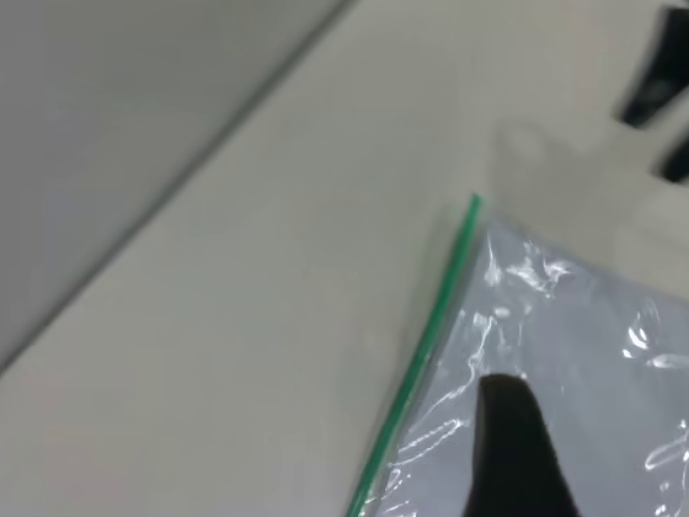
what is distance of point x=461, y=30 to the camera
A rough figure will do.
Around 0.69 m.

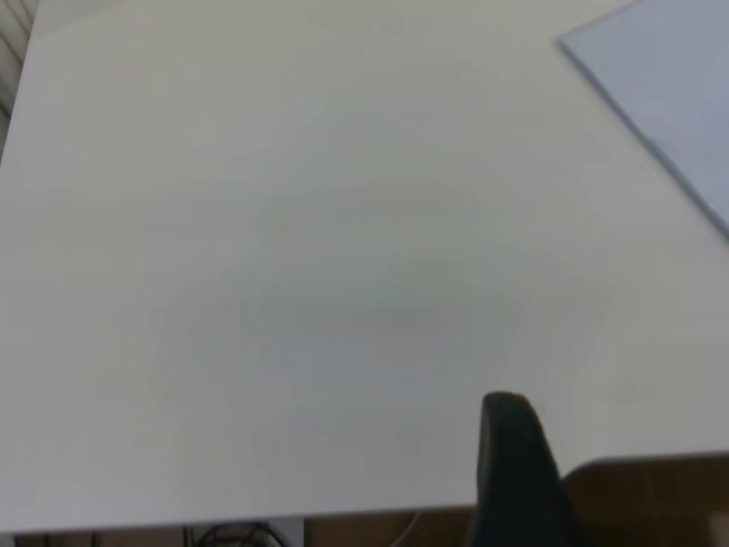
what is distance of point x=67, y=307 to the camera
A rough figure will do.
Around 0.53 m.

